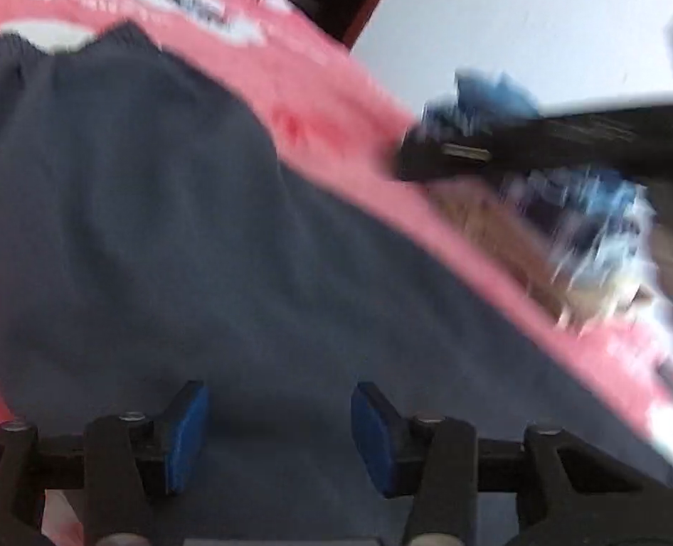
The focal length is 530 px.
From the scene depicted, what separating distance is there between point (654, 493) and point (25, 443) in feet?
0.350

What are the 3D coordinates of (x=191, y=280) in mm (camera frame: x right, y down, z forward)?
(-54, 3, 192)

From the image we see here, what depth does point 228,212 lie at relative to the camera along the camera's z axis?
0.237 meters

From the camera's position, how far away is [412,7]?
181.1 cm

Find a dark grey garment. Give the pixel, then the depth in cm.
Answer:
[134,225], 19.5 cm

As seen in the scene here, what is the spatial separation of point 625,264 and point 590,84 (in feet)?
3.536

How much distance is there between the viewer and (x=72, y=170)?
19.5 centimetres

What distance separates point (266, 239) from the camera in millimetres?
235

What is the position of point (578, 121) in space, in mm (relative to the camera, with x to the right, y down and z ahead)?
(100, -61, 192)

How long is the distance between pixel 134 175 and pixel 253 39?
534mm

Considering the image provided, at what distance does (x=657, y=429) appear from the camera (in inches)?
14.61

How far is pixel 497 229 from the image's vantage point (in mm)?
475

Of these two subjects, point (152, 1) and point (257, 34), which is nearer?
point (152, 1)

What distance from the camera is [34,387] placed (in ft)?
0.434

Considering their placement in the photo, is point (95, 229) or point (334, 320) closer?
point (95, 229)

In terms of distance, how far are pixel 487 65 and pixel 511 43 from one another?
0.378ft

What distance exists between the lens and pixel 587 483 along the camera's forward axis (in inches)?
3.17

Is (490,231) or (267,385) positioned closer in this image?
(267,385)
